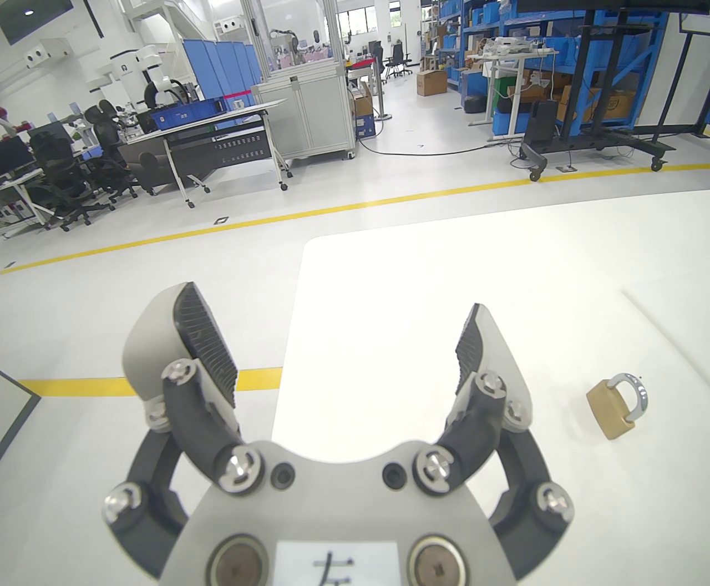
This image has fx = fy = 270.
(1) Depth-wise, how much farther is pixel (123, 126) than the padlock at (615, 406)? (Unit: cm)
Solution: ~270 centimetres
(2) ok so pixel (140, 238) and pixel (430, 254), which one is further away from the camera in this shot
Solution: pixel (140, 238)
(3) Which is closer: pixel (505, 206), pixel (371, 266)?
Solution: pixel (371, 266)
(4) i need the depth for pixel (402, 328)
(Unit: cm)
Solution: ~35 centimetres
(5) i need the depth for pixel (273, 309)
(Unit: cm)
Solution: ~141 centimetres
